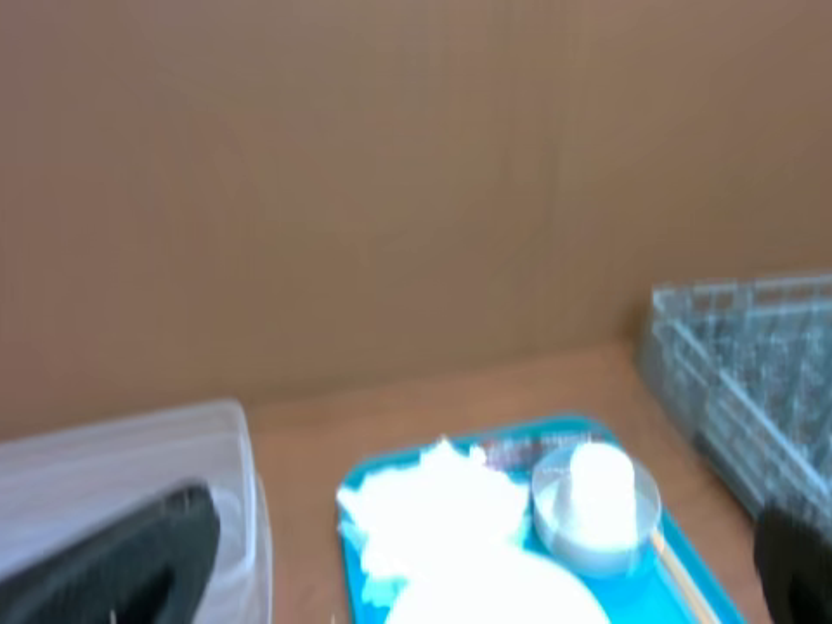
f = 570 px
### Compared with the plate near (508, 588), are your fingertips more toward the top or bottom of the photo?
The fingertips are closer to the top edge than the plate near (508, 588).

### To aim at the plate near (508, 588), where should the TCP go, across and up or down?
Translate 2cm to the right and 35cm down.

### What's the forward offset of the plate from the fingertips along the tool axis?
26cm in the pointing direction.

